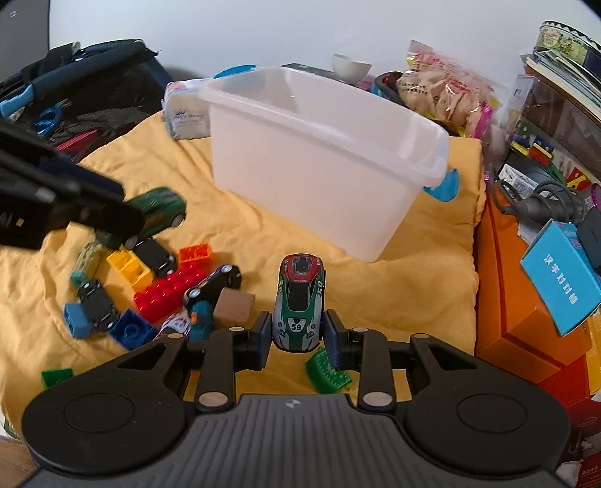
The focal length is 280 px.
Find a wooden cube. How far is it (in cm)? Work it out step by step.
Location: (234, 310)
Edges: (216, 303), (250, 313)
Size in pixels = sqrt((250 - 216)**2 + (313 - 303)**2) = 35 px
Real size ~ 2.9 cm
Depth = focal length * real size / size in pixels = 280 * 2.9 / 35 = 23.2 cm
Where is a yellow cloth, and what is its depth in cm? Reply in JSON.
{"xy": [394, 278], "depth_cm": 30.3}
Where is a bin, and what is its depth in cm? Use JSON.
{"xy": [319, 169], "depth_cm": 26.3}
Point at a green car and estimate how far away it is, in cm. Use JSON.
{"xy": [158, 210], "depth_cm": 14.5}
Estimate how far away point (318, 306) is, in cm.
14.5
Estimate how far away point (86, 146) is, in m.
0.704
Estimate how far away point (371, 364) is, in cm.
7.6
